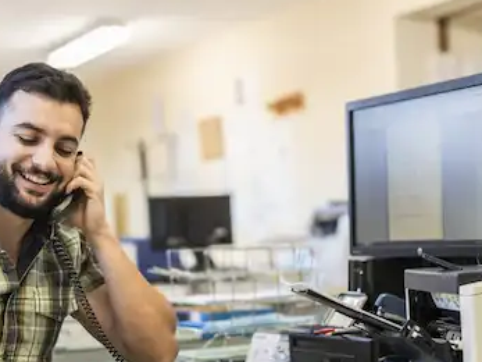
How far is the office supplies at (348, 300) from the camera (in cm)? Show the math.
Opposite edges: (355, 291), (333, 327)
Physical span ≈ 7.6 cm
Span in pixels = √((355 − 333)² + (327 − 291)²) = 42 px
Focal length ≈ 1000 px
Distance from the camera = focal length × physical span / span in pixels = 1000 × 7.6 / 42 = 181.0 cm
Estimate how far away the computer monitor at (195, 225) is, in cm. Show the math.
Opposite edges: (149, 222), (231, 219)
Physical span ≈ 36.4 cm
Span in pixels = √((231 − 149)² + (222 − 219)²) = 82 px
Distance from the camera = focal length × physical span / span in pixels = 1000 × 36.4 / 82 = 443.9 cm
